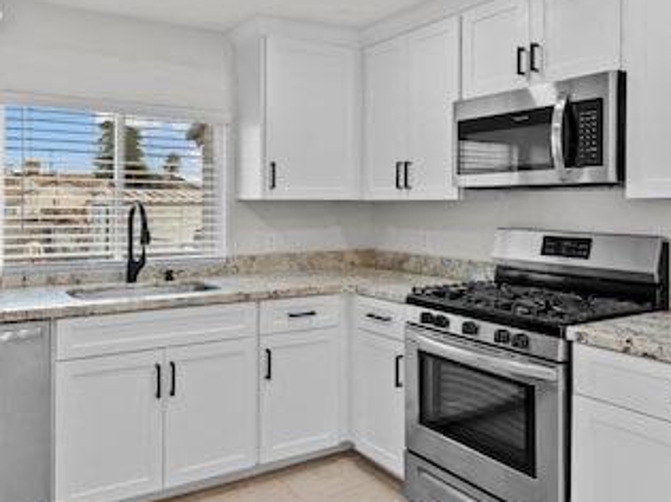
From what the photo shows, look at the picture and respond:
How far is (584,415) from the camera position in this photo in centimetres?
227

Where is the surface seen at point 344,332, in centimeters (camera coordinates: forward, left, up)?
(341, -3, -43)

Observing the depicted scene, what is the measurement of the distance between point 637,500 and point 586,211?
1.30 meters

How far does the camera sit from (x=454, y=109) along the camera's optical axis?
3.13 m

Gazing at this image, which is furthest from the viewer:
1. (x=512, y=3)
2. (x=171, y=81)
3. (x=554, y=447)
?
(x=171, y=81)

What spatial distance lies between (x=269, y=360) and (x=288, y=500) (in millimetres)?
648

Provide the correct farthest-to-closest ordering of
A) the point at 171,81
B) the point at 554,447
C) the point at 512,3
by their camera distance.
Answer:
the point at 171,81, the point at 512,3, the point at 554,447

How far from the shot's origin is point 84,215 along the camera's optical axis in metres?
3.26

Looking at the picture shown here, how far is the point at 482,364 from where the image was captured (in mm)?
2575

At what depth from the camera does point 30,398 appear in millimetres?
2473

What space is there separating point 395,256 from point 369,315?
897 millimetres

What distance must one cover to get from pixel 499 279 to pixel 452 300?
60 centimetres

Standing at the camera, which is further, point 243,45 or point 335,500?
point 243,45

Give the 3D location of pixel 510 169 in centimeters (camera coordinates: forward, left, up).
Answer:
(288, -78, 38)

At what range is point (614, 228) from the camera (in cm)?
286

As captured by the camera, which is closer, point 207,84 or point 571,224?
point 571,224

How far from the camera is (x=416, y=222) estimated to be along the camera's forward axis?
12.9 feet

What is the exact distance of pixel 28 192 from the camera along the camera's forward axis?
3.08m

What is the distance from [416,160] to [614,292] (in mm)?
1187

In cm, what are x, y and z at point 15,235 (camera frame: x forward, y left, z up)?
(306, 167, 8)

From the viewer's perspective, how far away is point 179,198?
11.8 feet

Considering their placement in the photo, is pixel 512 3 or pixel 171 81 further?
pixel 171 81

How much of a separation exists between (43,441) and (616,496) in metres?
2.15
